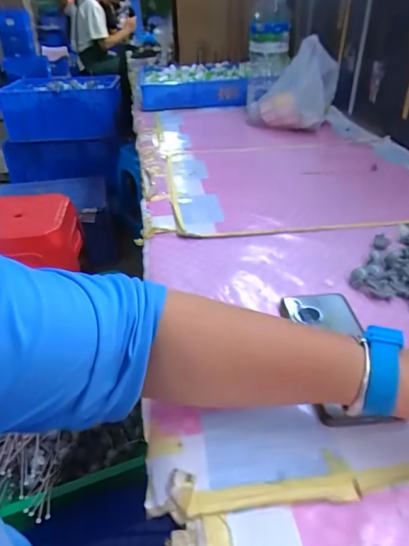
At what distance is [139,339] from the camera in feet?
0.95

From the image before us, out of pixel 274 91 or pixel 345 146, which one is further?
pixel 274 91

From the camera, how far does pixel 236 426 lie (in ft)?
1.14

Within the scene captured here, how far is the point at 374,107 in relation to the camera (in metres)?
1.02

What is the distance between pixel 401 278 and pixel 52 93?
175.2cm

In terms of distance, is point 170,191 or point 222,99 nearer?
point 170,191

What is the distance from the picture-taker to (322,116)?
3.357 ft

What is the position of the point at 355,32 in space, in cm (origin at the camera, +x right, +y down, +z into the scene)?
(39.5, -63.0, 104.3)

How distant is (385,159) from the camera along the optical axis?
83.0 centimetres

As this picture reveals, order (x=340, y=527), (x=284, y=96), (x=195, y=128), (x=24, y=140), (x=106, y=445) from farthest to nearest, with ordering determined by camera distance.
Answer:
(x=24, y=140) > (x=195, y=128) > (x=284, y=96) > (x=106, y=445) > (x=340, y=527)

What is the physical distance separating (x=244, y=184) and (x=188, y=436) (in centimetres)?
56.7

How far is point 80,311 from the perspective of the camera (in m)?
0.26

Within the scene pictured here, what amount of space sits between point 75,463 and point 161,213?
17.76 inches

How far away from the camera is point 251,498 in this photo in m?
0.30

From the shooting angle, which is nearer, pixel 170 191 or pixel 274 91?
pixel 170 191

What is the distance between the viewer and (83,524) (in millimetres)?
660

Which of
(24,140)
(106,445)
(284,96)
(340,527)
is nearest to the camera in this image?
(340,527)

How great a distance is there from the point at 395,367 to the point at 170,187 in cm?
57.6

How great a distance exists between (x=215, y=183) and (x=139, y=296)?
53.9 cm

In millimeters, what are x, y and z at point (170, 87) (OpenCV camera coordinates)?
(-103, -560, 1201)

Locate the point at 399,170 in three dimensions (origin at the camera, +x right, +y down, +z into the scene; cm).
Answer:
(38.2, -20.1, 78.0)

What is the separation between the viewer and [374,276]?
1.608 feet

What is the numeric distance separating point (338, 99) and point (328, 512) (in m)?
1.19
